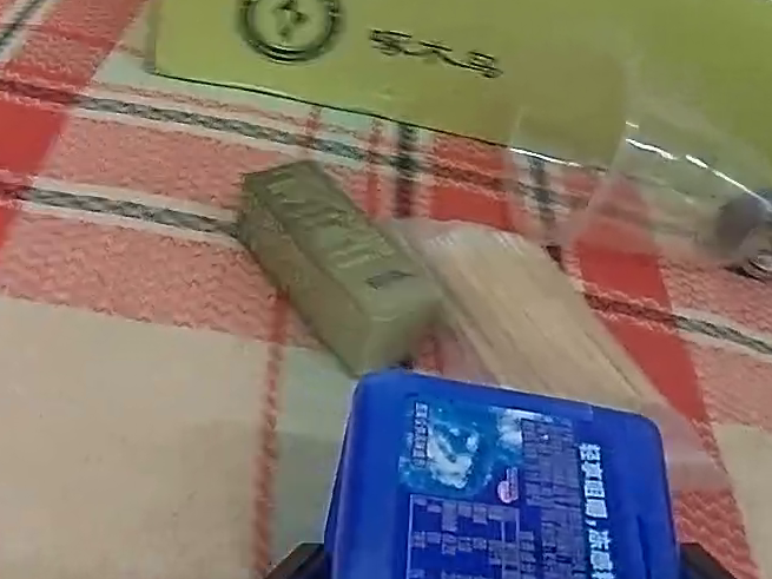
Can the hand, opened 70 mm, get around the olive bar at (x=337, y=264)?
yes
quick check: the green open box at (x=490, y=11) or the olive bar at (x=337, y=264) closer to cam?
the olive bar
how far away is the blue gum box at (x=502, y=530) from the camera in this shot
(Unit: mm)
128 mm
